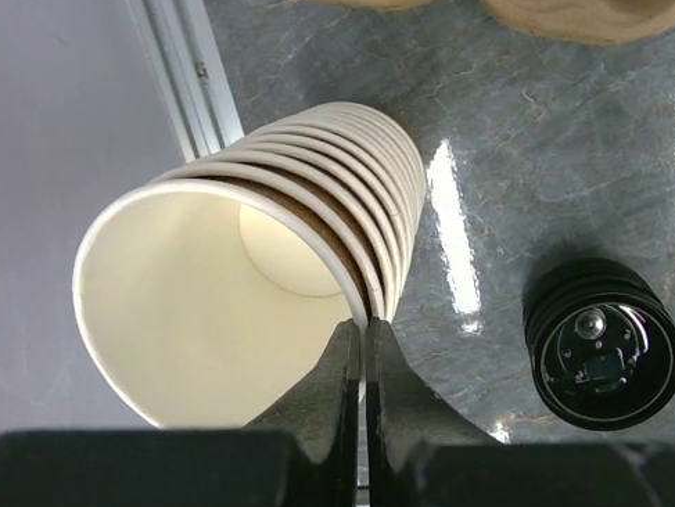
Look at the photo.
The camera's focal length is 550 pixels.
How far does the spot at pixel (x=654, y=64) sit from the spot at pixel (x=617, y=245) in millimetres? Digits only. 120
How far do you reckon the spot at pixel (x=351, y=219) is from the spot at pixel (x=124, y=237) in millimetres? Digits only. 67
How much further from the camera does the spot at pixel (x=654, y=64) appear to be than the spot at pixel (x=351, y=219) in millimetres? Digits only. 160
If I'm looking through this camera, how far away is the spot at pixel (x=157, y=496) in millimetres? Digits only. 32
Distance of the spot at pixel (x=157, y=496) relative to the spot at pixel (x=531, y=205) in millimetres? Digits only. 372
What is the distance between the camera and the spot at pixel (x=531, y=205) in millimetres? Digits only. 371
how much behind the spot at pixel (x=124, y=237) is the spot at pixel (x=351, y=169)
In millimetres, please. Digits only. 25
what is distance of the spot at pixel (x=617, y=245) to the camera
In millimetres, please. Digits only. 368
